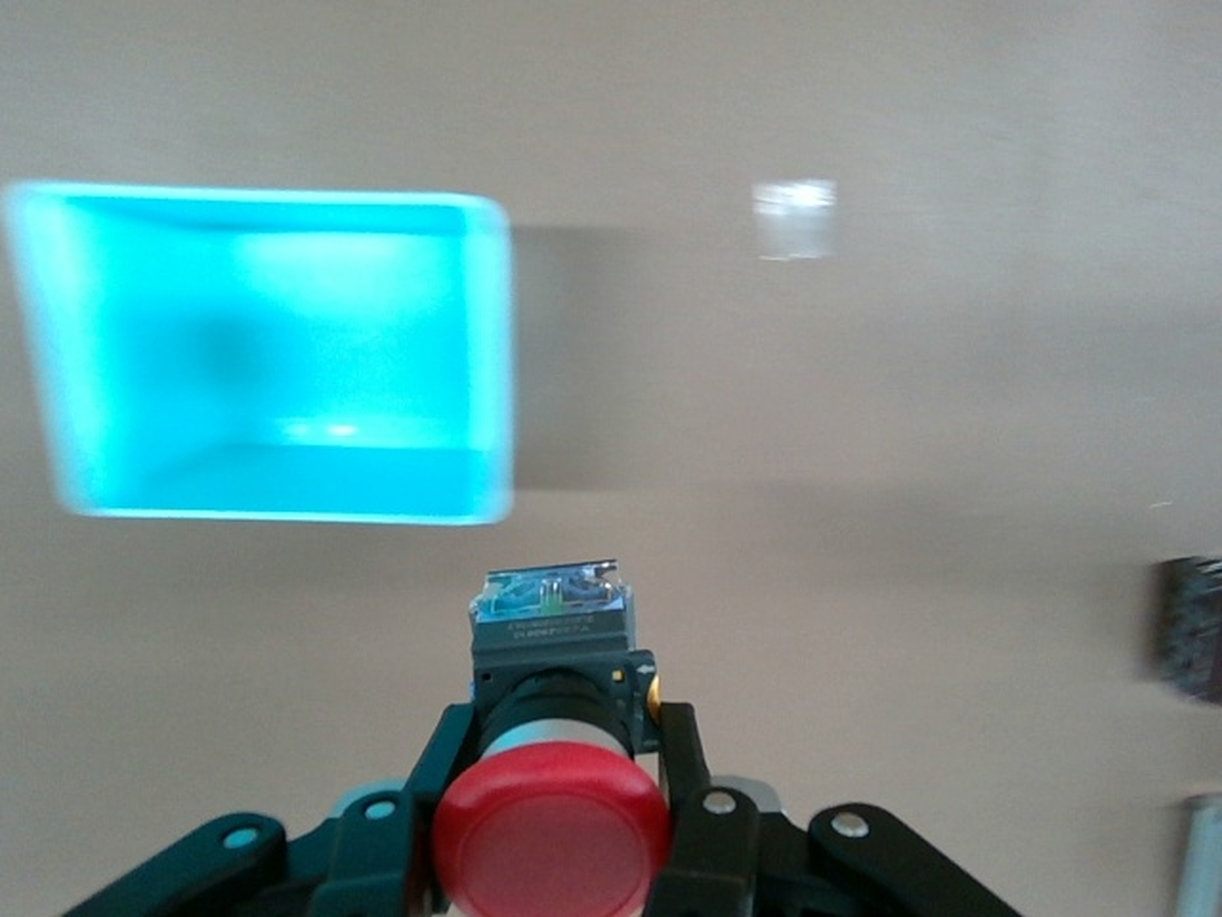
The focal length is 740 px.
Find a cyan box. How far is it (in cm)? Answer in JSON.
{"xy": [256, 354], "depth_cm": 30.6}
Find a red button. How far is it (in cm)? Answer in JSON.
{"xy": [554, 830], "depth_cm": 11.3}
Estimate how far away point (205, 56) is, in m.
0.276
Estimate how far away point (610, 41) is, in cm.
27.6
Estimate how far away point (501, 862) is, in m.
0.114
